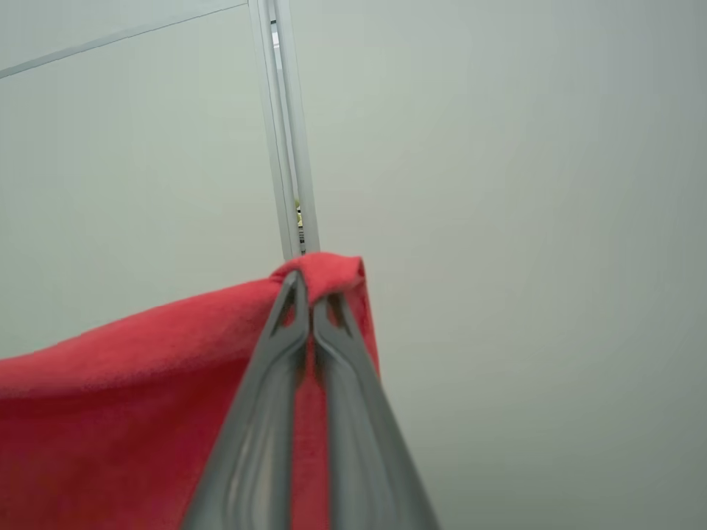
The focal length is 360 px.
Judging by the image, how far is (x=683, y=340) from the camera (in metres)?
0.66

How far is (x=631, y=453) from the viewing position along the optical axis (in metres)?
0.69

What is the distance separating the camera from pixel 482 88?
0.65m

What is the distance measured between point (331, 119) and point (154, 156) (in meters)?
0.39

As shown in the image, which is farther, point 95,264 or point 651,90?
point 95,264

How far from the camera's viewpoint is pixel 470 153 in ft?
2.19

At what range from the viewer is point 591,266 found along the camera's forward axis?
66.5 cm

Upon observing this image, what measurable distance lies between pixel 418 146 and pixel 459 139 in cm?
7.1

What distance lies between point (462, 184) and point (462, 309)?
231 mm

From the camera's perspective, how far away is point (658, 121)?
2.035 ft

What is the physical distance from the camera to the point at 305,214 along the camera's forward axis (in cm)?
72.0

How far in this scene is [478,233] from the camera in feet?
2.24

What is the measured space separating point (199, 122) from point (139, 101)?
14.8 centimetres

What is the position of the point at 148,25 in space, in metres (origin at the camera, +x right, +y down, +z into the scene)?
(-0.427, -0.503, 0.696)

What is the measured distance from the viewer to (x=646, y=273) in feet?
2.15

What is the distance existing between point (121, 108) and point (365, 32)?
53.5 centimetres

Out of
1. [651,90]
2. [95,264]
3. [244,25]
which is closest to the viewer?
[651,90]

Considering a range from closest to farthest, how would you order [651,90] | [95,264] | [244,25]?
[651,90] → [244,25] → [95,264]

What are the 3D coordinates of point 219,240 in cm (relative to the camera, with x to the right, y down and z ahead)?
(-28.3, -5.3, 73.9)

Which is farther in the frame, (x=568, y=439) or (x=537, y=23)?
(x=568, y=439)

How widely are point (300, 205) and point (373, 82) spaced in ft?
0.88

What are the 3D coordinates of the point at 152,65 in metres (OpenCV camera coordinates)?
(-0.421, -0.422, 0.706)

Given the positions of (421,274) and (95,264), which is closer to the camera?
(421,274)
